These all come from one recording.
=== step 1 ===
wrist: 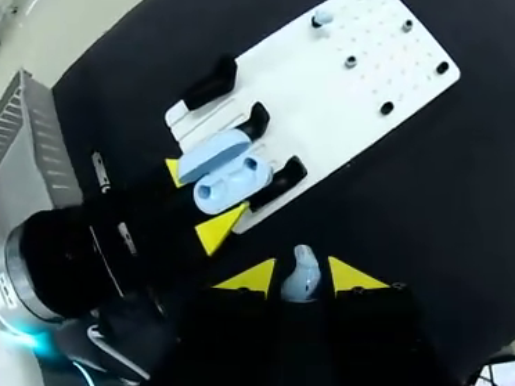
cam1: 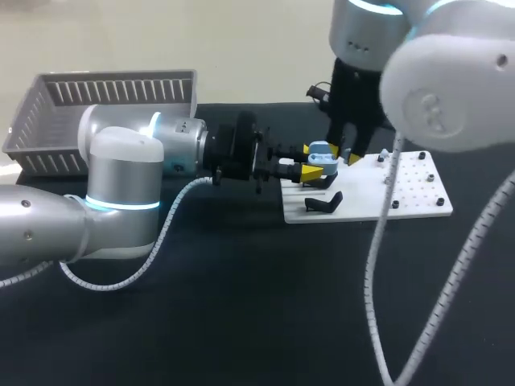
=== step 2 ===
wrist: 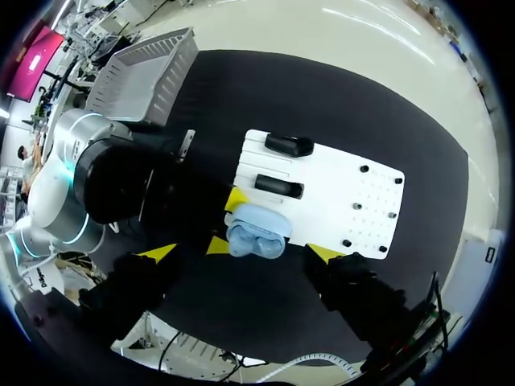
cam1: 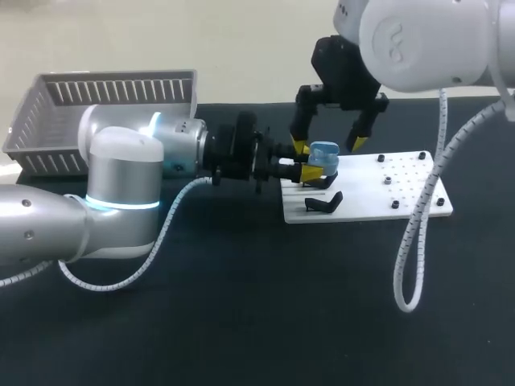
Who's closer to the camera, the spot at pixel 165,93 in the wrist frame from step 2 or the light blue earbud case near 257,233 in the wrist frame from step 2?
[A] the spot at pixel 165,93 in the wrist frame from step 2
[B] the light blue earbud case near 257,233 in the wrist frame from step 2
[B] the light blue earbud case near 257,233 in the wrist frame from step 2
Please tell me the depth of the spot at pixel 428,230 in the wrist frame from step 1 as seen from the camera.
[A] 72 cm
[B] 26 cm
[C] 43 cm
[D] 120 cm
[B] 26 cm
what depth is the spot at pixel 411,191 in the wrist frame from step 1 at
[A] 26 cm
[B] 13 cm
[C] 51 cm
[A] 26 cm
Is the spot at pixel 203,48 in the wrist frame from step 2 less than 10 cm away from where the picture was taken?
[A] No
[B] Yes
[A] No
